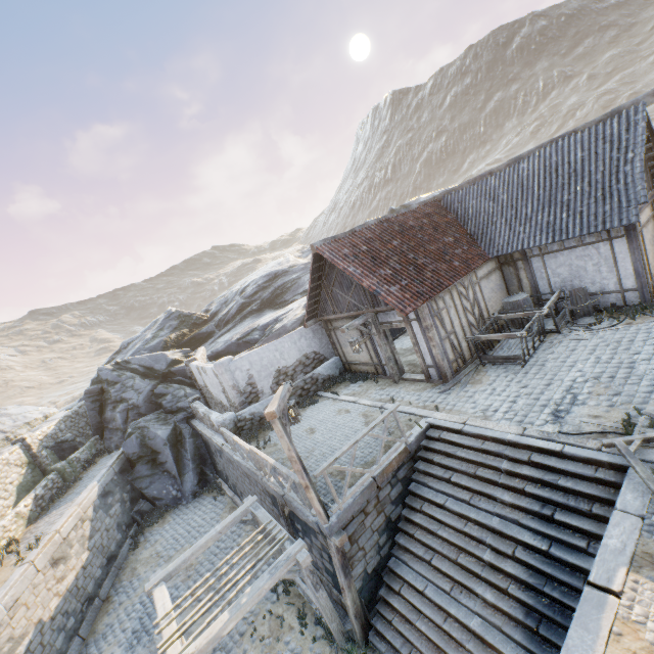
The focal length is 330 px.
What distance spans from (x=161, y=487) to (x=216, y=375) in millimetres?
8050

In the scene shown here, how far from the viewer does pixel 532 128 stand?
65.1 meters

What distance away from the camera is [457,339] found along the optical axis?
1133 centimetres

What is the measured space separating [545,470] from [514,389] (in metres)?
2.80

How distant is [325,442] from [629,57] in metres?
92.6

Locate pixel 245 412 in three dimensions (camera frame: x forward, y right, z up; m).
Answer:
(13.59, -3.38, -3.55)

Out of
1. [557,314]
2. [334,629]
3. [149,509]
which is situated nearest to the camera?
[334,629]

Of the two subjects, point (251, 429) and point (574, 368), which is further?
point (251, 429)

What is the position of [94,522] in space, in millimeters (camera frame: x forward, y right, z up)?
(14172, -10075, -8481)

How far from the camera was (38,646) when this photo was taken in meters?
10.0

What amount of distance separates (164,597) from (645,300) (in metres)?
15.9

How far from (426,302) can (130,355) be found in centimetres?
2273

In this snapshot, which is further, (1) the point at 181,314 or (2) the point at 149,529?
(1) the point at 181,314

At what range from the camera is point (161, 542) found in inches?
583

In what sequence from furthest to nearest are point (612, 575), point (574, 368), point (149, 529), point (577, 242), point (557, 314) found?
point (149, 529)
point (557, 314)
point (577, 242)
point (574, 368)
point (612, 575)

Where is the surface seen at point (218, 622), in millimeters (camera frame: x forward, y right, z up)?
(6398, -2129, -5789)

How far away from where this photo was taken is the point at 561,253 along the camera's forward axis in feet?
38.0

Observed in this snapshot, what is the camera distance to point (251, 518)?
9578 millimetres

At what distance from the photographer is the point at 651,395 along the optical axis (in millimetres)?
7066

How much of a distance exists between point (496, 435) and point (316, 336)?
30.0 ft

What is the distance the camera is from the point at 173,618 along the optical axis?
22.7 ft

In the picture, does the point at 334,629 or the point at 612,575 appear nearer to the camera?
the point at 612,575

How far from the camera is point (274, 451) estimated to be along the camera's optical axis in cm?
1150
